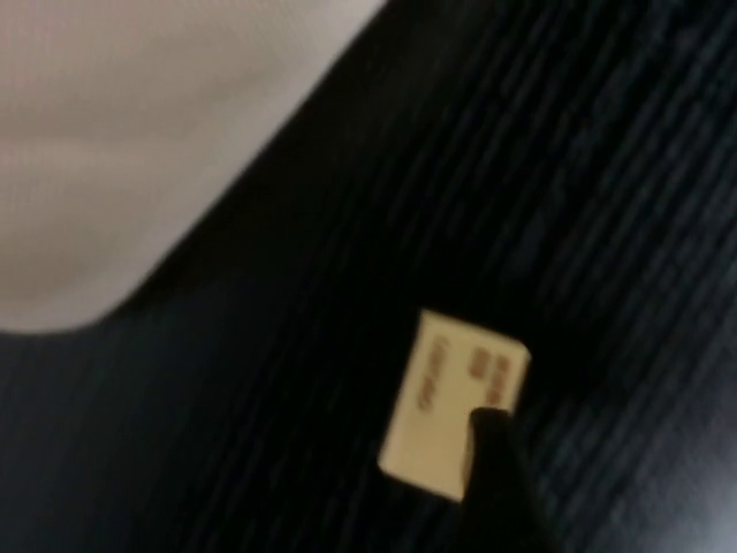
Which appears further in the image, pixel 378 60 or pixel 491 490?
pixel 378 60

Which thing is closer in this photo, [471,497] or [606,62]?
[471,497]

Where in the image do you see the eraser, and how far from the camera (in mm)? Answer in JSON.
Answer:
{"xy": [450, 417], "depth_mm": 146}

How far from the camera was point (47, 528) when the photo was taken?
0.16 metres

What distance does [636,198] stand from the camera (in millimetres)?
142

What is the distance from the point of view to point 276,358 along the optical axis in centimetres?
15.2

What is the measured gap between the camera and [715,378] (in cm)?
14.2

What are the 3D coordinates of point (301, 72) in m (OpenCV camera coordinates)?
(-0.013, -0.045, 0.147)

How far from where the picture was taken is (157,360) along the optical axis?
15.5 cm

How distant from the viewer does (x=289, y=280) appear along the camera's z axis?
0.15 m

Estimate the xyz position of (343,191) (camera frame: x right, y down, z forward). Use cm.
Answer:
(-0.4, -2.0, 14.8)

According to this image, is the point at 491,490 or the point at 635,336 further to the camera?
the point at 635,336

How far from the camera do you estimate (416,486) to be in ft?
0.49

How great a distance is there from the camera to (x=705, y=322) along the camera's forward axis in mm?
142

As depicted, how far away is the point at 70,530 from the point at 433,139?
0.12 metres

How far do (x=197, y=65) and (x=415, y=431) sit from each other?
9.0 centimetres

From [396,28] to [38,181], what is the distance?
0.277 feet

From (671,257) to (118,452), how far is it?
12.7cm
